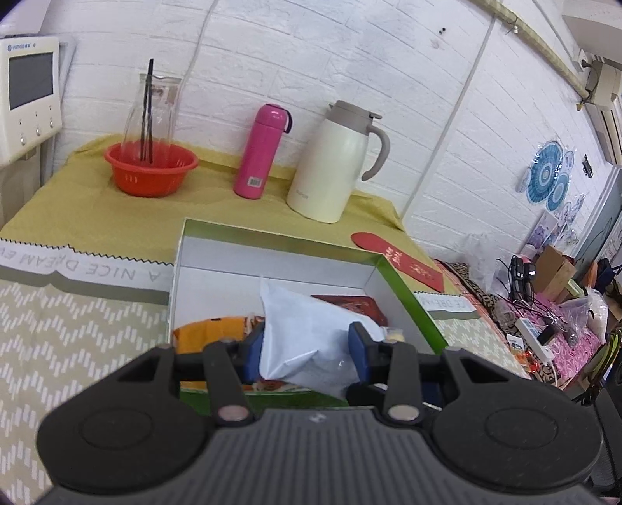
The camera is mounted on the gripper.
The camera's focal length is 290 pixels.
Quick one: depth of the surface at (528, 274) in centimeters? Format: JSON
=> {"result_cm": 105.1}
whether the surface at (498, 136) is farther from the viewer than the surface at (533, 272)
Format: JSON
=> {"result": false}
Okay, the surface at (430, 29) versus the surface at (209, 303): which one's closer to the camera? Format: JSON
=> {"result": "surface at (209, 303)"}
